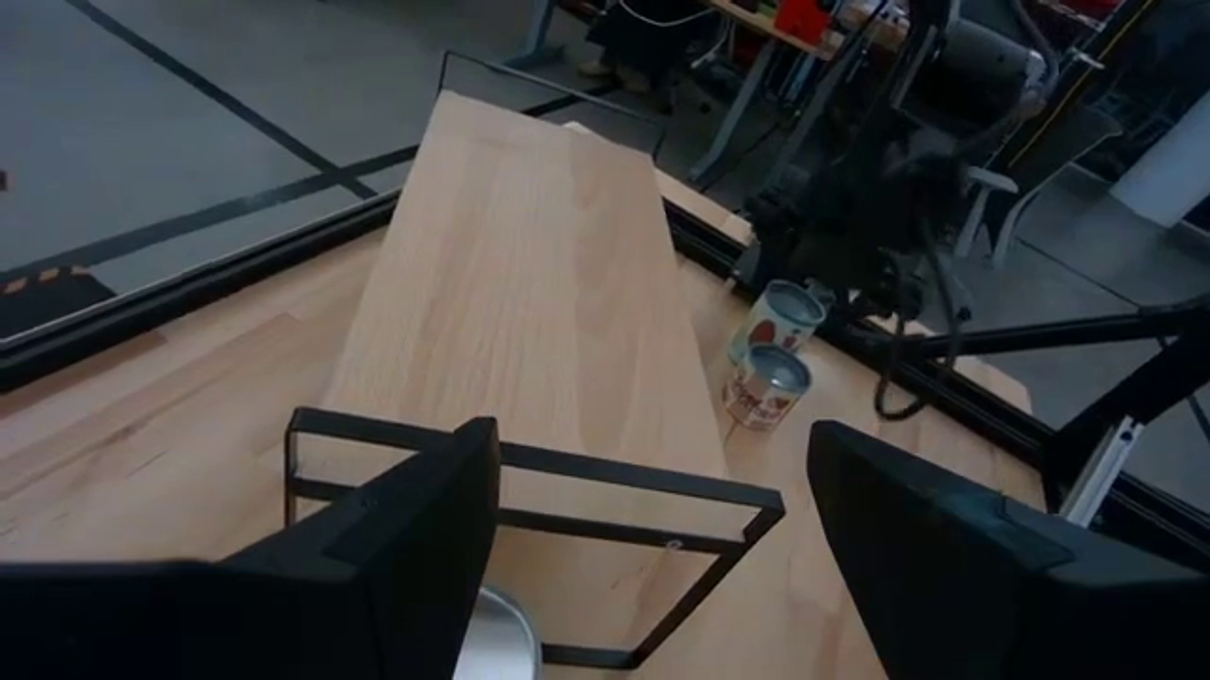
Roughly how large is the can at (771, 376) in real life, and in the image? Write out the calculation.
True size ≈ 8.1 cm
Edge pixels: (734, 419), (792, 353)
Size in the image = √((792 − 734)² + (419 − 353)²) = 88 px
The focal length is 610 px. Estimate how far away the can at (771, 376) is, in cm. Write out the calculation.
Depth = focal length × true size / size in the image = 610 × 8.1 / 88 = 56.1 cm
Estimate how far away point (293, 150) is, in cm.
214.4
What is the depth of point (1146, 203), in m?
4.499
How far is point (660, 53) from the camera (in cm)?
326.4
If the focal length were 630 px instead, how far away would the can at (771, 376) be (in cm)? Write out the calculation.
Depth = focal length × true size / size in the image = 630 × 8.1 / 88 = 58.0 cm
